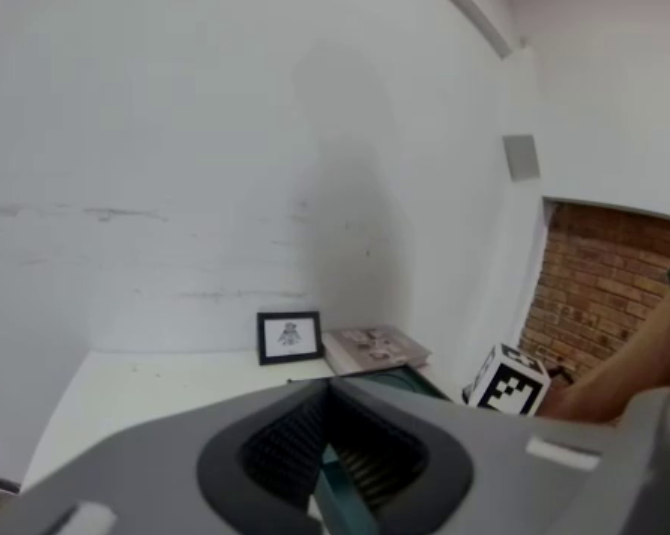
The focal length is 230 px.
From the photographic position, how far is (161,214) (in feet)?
1.122

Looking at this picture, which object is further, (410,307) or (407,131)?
(410,307)

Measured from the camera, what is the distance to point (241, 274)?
1.457ft

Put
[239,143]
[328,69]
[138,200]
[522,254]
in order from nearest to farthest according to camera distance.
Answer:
1. [138,200]
2. [239,143]
3. [328,69]
4. [522,254]

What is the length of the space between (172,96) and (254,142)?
18.2 centimetres

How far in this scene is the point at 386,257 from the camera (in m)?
0.631

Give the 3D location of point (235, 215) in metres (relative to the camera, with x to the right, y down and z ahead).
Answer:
(-0.195, -0.103, 0.413)

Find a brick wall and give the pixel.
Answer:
[601,295]

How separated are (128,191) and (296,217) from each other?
0.334m

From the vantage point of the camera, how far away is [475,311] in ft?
3.260

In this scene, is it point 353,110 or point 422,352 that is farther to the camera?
point 422,352

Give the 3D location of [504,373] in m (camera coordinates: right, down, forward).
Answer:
(0.170, 0.104, 0.187)

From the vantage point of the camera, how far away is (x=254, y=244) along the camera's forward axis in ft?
1.462

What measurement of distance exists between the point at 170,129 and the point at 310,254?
381 millimetres

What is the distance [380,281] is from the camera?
0.640m

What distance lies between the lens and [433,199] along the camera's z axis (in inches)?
26.67

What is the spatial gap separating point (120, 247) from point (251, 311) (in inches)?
11.59

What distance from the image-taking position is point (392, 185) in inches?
23.17
